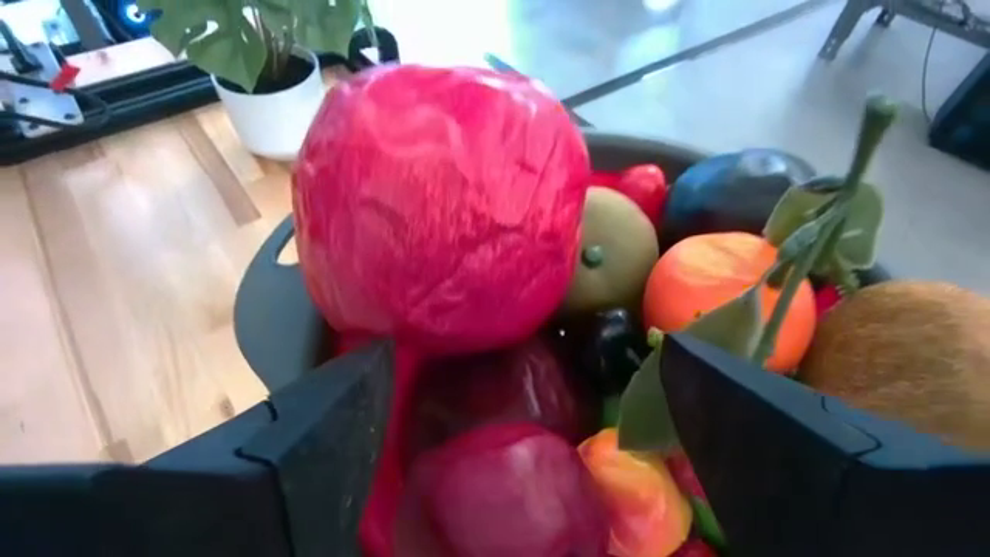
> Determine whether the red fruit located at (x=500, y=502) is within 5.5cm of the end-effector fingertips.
yep
